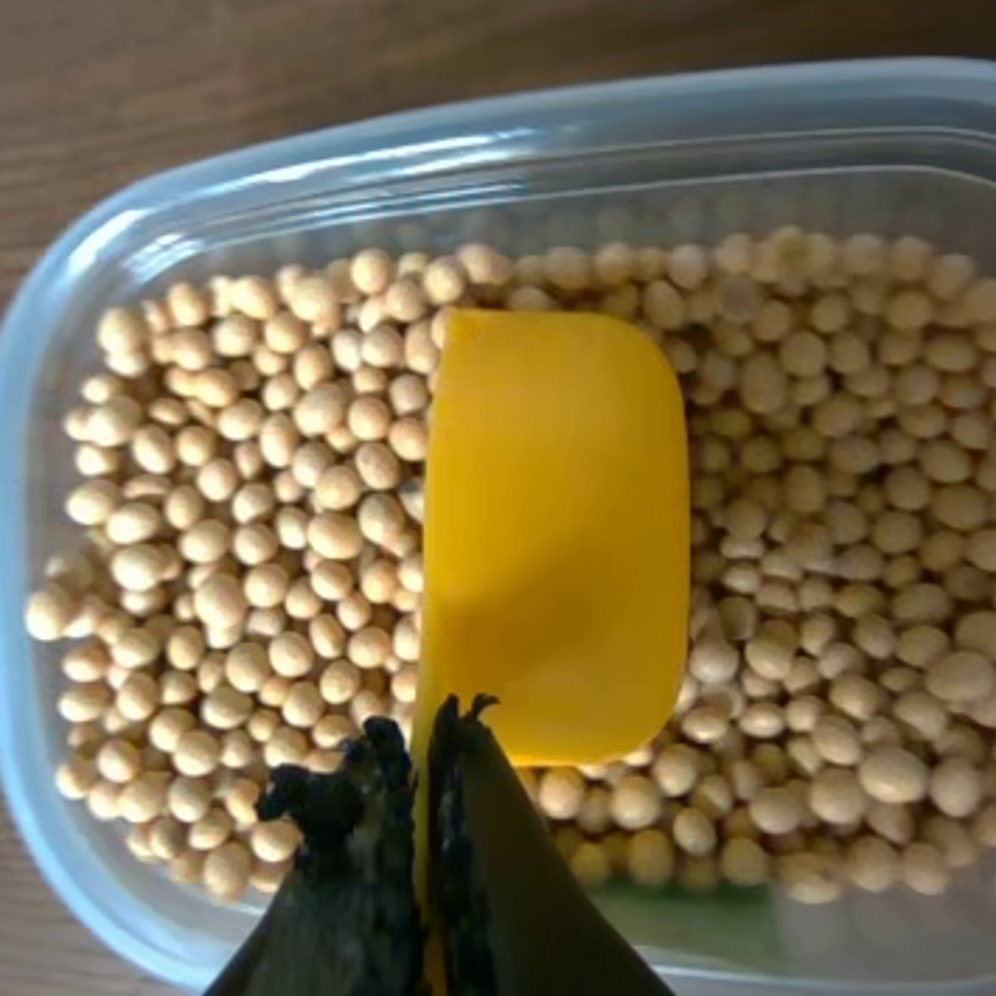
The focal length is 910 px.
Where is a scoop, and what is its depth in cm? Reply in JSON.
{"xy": [556, 551], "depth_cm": 11.0}
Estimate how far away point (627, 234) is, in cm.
12.6
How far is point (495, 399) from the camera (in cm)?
11.5
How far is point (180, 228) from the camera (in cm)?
12.9
